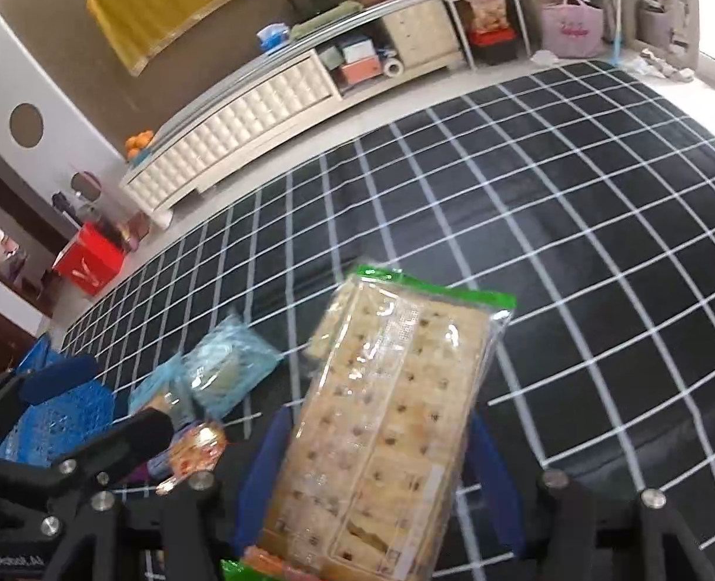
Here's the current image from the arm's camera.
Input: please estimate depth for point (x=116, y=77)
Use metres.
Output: 1.351 metres
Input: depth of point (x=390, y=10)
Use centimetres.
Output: 113.4 centimetres
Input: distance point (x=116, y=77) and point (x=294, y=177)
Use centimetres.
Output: 181.1 centimetres
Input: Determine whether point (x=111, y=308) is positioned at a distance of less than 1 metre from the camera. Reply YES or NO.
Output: YES
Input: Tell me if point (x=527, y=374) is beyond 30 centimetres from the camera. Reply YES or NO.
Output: NO
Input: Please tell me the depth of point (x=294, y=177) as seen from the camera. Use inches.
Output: 18.0 inches
